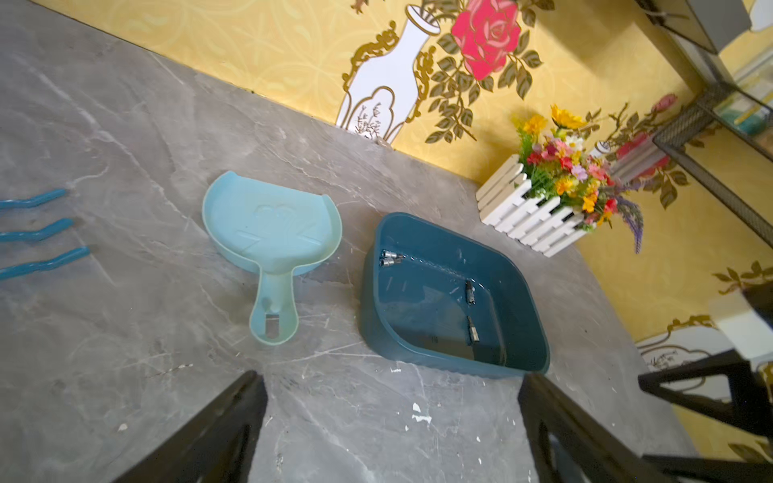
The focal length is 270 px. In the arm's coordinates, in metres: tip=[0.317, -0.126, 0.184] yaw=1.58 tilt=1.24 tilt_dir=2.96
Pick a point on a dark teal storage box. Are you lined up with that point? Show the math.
Dark teal storage box: pixel (414, 309)
Going straight down, the gripper lands at: (281, 443)
Gap right in the picture ~ 0.135 m
Gap up in the picture ~ 0.139 m
Picture right, in the arm's axes = (cos(yaw), sin(yaw)) = (cos(1.58), sin(1.58)) = (-0.009, 1.000)
Picture up, in the arm's axes = (-sin(yaw), cos(yaw)) = (-1.000, -0.009)
Move = gap right * picture right + gap up * picture up = 0.135 * (-0.009, 1.000) + 0.139 * (-1.000, -0.009) = (-0.140, 0.134) m
Goal = tip + move = (0.317, -0.126) + (-0.140, 0.134) = (0.177, 0.008) m
Length of the move = sqrt((-0.140)**2 + 0.134**2) = 0.194 m
Lined up (within 0.02 m)? 0.194 >= 0.02, so no
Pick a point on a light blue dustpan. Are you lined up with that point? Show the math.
Light blue dustpan: pixel (272, 227)
Going straight down, the gripper lands at: (281, 443)
Gap right in the picture ~ -0.059 m
Gap up in the picture ~ 0.191 m
Picture right, in the arm's axes = (cos(yaw), sin(yaw)) = (cos(1.58), sin(1.58)) = (-0.009, 1.000)
Picture up, in the arm's axes = (-sin(yaw), cos(yaw)) = (-1.000, -0.009)
Move = gap right * picture right + gap up * picture up = -0.059 * (-0.009, 1.000) + 0.191 * (-1.000, -0.009) = (-0.190, -0.061) m
Goal = tip + move = (0.317, -0.126) + (-0.190, -0.061) = (0.127, -0.187) m
Length of the move = sqrt((-0.190)**2 + (-0.061)**2) = 0.200 m
Lined up (within 0.02 m)? 0.200 >= 0.02, so no
